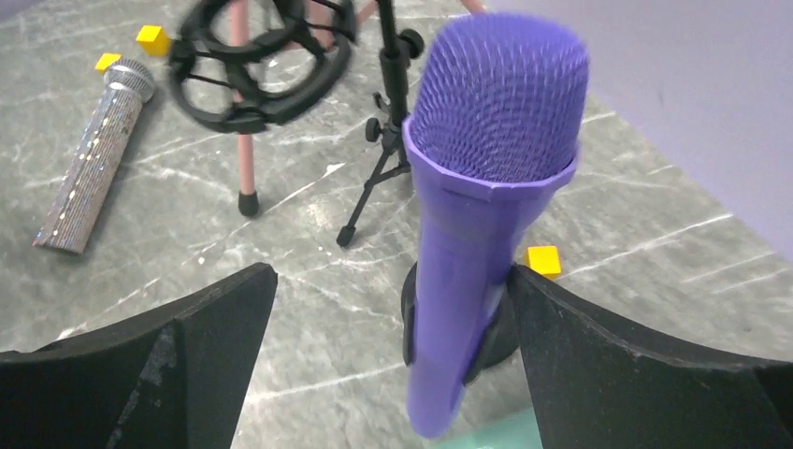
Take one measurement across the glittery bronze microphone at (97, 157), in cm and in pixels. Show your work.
Real span: about 22.4 cm
Edges: (59, 249), (138, 62)
Apparent span = sqrt((138 - 59)^2 + (249 - 62)^2) = 203 px
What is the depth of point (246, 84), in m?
0.183
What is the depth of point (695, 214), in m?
0.388
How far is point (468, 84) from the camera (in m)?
0.097
